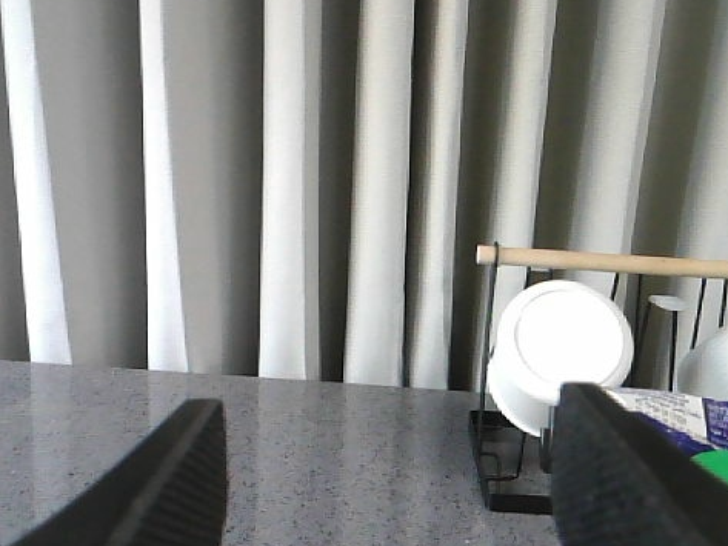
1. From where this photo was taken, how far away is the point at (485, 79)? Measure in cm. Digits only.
65.4
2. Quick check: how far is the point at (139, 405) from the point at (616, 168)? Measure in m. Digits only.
0.469
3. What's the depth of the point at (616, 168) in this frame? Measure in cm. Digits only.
64.8
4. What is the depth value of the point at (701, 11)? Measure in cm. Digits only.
62.9
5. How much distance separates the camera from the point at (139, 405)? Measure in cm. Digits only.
68.7
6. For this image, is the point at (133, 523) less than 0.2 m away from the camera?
yep
